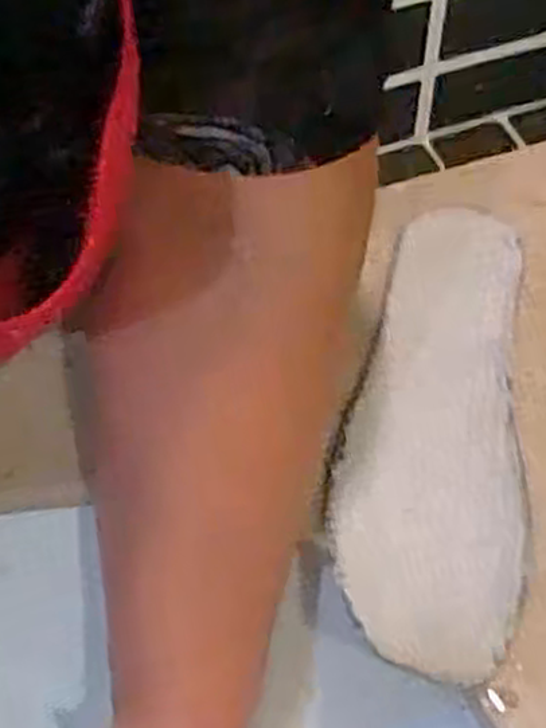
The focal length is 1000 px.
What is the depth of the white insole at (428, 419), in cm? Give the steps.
Opposite edges: (440, 208), (440, 682)
Physical span ≈ 20.5 cm
Apparent span = 682 - 208 = 474 px
Distance from the camera = focal length * physical span / apparent span = 1000 * 20.5 / 474 = 43.2 cm
